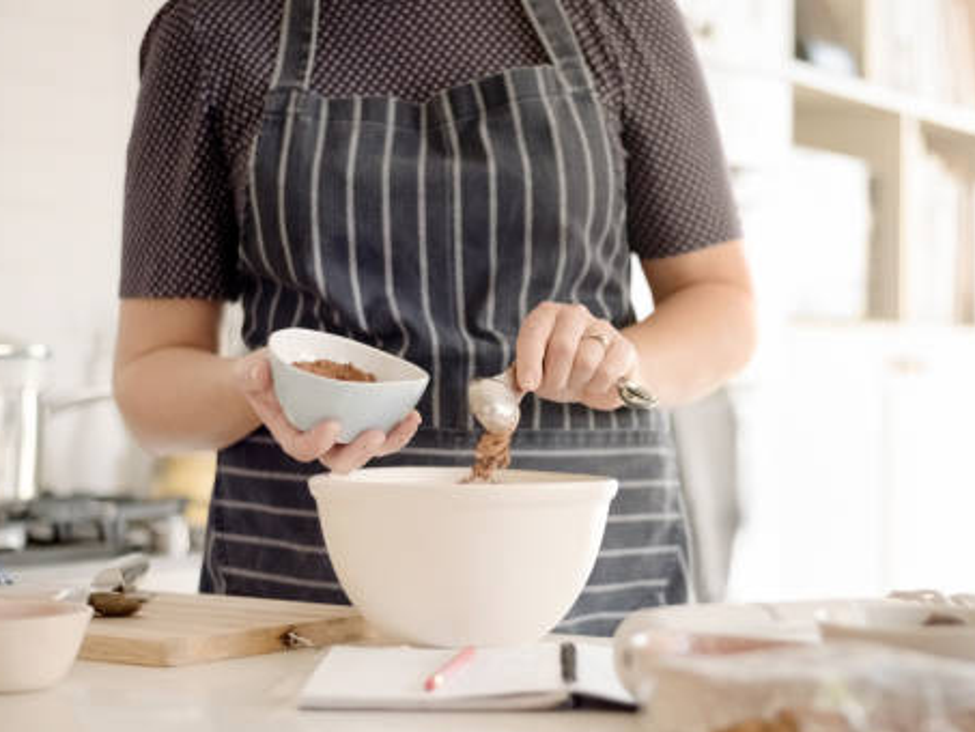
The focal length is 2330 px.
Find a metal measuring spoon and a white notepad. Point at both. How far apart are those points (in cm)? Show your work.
Metal measuring spoon: pixel (509, 399), depth ≈ 190.4 cm
White notepad: pixel (472, 681), depth ≈ 162.1 cm
Gap in the image plane ≈ 20.2 cm
Depth gap = 190.4 - 162.1 = 28.3 cm
Straight-line distance = √(gap in the image plane² + depth gap²) = √(20.2² + 28.3²) = 34.8 cm
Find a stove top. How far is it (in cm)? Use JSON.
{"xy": [54, 528], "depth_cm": 310.3}
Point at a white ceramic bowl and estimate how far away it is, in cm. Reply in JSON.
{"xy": [461, 550], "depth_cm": 173.9}
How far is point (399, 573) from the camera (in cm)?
175.2
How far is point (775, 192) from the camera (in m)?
4.218
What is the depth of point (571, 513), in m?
1.767
